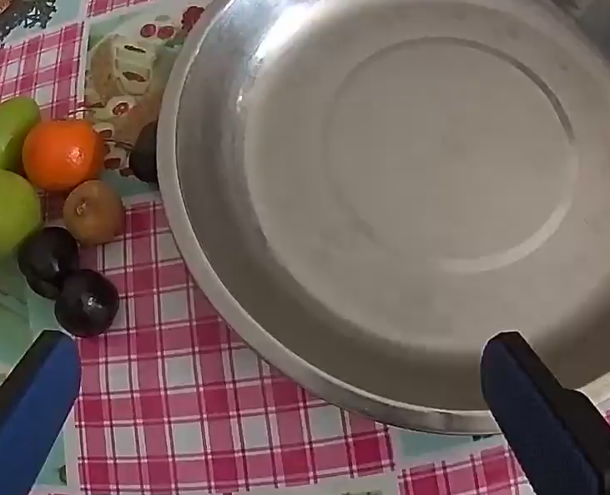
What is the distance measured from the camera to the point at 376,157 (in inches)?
8.40

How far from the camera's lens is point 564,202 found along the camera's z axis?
7.80 inches

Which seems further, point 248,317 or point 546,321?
point 546,321

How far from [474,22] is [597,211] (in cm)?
11.1

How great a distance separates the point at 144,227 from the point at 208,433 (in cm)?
9.2

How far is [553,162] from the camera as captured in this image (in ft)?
0.670

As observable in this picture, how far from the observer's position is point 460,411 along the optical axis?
14.7 cm

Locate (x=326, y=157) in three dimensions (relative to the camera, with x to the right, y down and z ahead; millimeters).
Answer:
(9, -38, 215)

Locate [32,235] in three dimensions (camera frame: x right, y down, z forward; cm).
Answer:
(-11.4, -0.3, 19.3)

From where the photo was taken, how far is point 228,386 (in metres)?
0.189

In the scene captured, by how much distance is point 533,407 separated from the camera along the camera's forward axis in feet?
0.270

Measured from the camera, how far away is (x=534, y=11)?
224mm

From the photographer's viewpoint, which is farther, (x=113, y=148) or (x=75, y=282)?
(x=113, y=148)

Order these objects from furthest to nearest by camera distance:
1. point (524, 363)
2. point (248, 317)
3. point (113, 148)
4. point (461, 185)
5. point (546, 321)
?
point (113, 148) > point (461, 185) > point (546, 321) > point (248, 317) > point (524, 363)

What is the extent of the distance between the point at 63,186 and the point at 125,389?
0.089 metres

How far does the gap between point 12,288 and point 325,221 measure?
5.78 inches

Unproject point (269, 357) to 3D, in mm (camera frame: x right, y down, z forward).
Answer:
(-11, 35, 160)

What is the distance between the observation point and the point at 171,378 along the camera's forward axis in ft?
0.629

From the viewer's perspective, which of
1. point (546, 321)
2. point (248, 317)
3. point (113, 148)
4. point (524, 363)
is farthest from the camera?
point (113, 148)

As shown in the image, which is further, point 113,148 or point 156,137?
point 113,148

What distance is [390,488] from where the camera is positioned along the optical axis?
6.68 inches

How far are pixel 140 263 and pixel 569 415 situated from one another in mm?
178

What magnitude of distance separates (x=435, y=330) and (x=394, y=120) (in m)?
0.093
